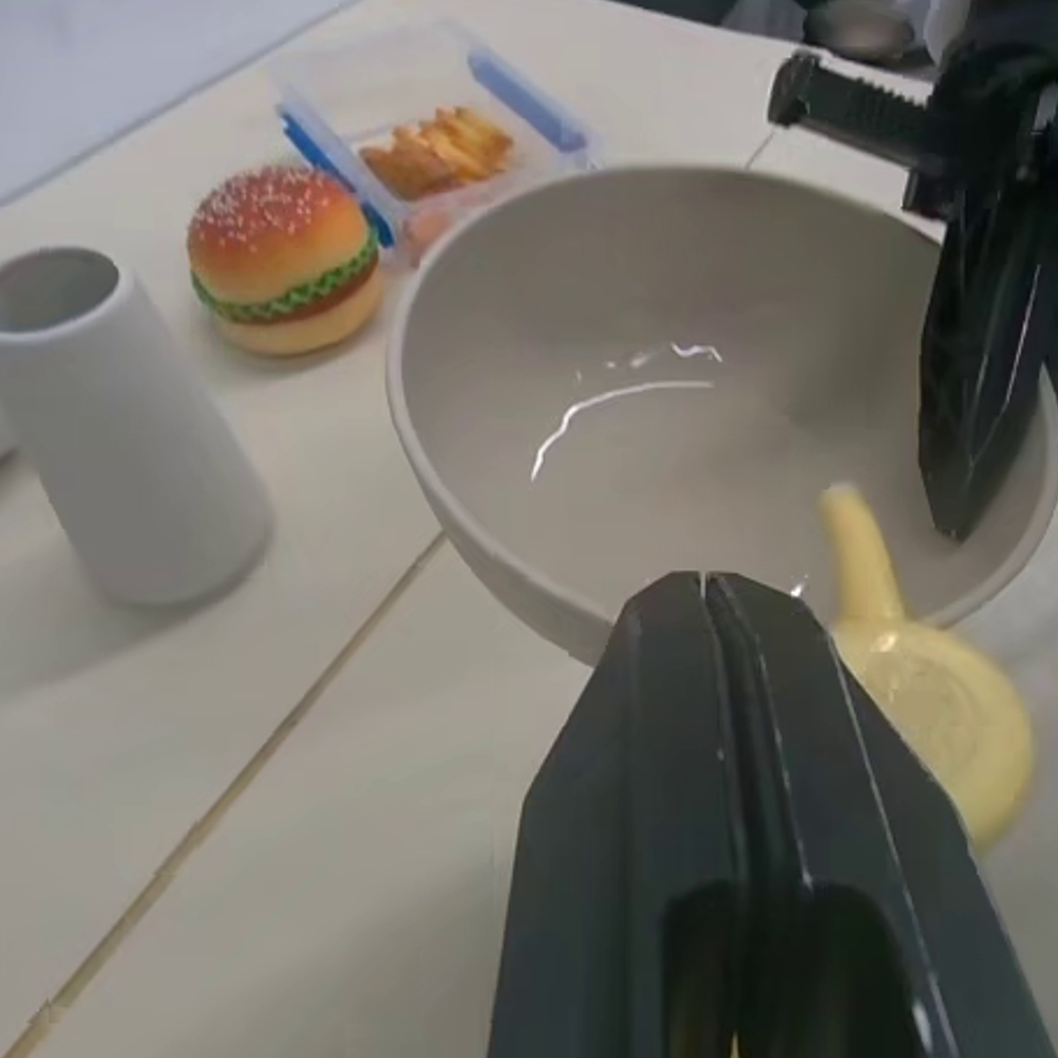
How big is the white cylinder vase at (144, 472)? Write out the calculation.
True span ≈ 12.9 cm
Endpoints: (28, 256), (210, 593)
Apparent span = √((210 − 28)² + (593 − 256)²) = 383 px
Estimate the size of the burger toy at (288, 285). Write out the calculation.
True span ≈ 8.2 cm
Endpoints: (271, 167), (298, 353)
Apparent span = √((298 − 271)² + (353 − 167)²) = 188 px
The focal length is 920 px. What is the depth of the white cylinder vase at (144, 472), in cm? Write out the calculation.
Distance from the camera = focal length × true span / apparent span = 920 × 12.9 / 383 = 31.0 cm
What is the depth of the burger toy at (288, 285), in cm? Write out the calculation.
Distance from the camera = focal length × true span / apparent span = 920 × 8.2 / 188 = 40.1 cm
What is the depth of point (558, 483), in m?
0.20
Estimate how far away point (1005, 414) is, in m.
0.16
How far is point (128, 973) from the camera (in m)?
0.27
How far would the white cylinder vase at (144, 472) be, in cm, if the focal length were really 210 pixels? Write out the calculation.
Distance from the camera = focal length × true span / apparent span = 210 × 12.9 / 383 = 7.1 cm
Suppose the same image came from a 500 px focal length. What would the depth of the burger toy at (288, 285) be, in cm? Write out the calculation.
Distance from the camera = focal length × true span / apparent span = 500 × 8.2 / 188 = 21.8 cm
